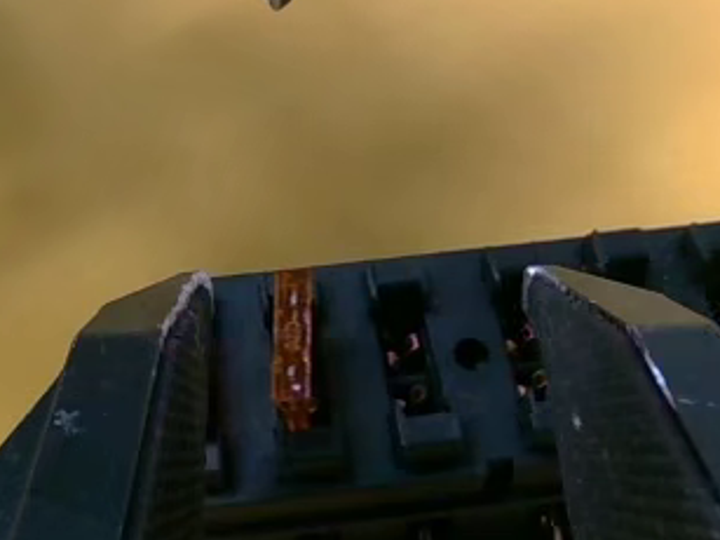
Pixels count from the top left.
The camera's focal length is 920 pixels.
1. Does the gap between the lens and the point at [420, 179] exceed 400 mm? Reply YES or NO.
NO.
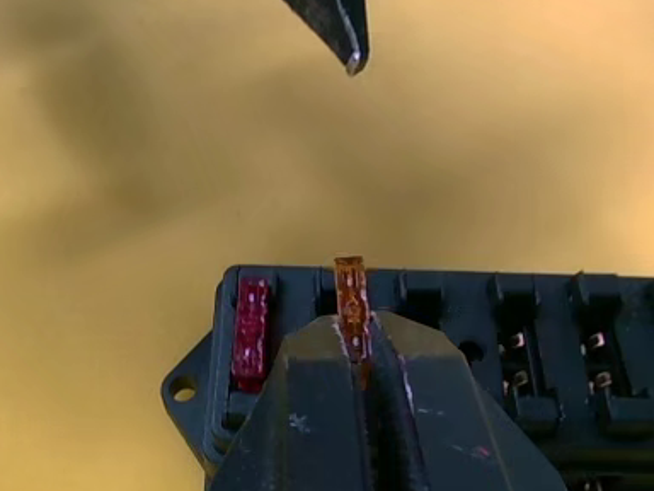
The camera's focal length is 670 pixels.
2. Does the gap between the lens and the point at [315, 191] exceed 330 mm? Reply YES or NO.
NO.
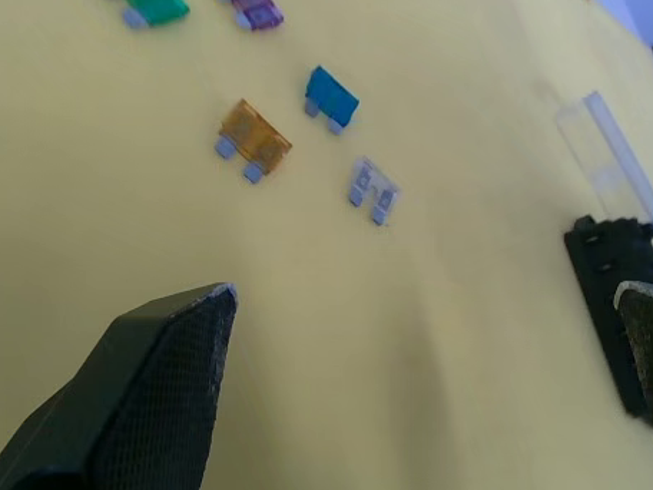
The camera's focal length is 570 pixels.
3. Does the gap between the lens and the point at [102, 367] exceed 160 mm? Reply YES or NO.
NO.
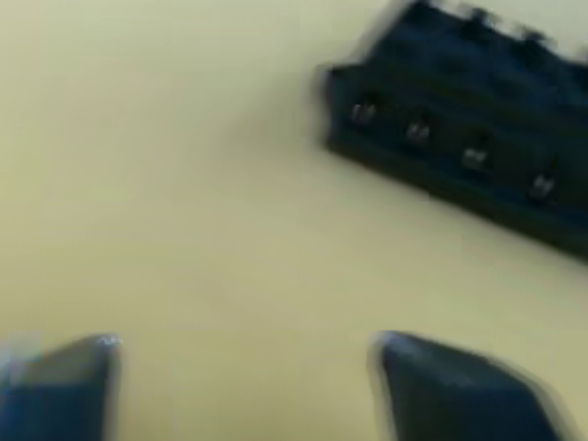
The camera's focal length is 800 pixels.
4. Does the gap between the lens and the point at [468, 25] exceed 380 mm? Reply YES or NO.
NO.
